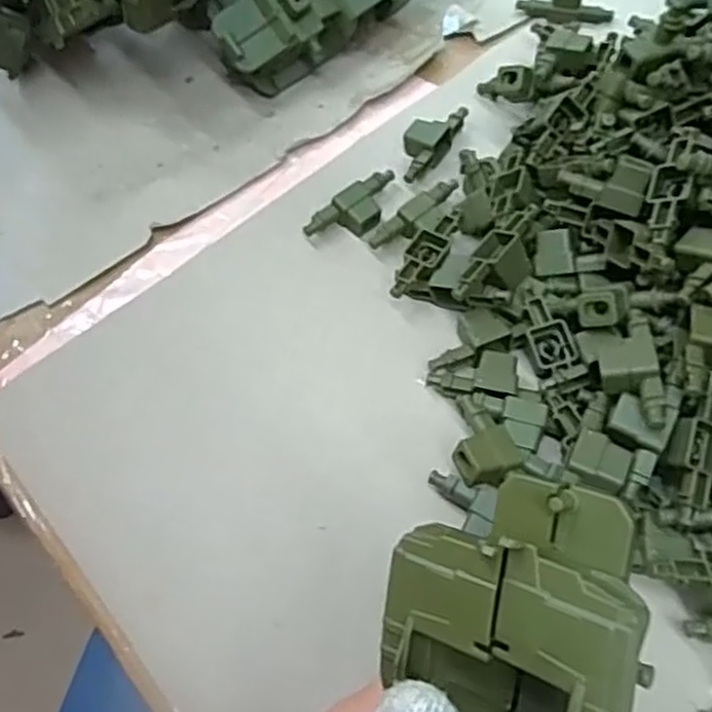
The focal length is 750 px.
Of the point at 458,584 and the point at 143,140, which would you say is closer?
the point at 458,584

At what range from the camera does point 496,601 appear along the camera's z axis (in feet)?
0.73

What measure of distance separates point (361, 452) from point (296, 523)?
1.98 inches

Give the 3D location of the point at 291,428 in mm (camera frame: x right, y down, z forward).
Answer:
(-36, 39, 406)

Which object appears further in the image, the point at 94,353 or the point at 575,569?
the point at 94,353

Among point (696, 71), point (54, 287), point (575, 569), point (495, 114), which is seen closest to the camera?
point (575, 569)

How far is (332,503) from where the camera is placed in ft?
1.25

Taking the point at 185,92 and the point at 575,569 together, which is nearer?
the point at 575,569

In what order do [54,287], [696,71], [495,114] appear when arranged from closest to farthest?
[696,71], [54,287], [495,114]

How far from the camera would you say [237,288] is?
0.45 meters

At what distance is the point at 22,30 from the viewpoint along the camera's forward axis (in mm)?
516

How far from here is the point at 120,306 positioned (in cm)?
44.6

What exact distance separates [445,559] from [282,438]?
18.4 cm

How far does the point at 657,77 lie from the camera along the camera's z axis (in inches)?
15.75

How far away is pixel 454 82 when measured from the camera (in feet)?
1.73

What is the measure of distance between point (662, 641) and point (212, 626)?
7.92 inches

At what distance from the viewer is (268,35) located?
49.2cm

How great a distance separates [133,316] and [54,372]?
5.5 centimetres

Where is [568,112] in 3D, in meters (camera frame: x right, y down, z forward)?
(0.123, -0.142, 0.439)

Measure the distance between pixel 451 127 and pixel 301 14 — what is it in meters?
0.13

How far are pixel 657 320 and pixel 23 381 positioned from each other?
0.34 m

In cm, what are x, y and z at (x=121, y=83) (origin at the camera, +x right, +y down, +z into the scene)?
(-17.8, -20.6, 55.5)

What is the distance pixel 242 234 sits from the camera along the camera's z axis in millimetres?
471
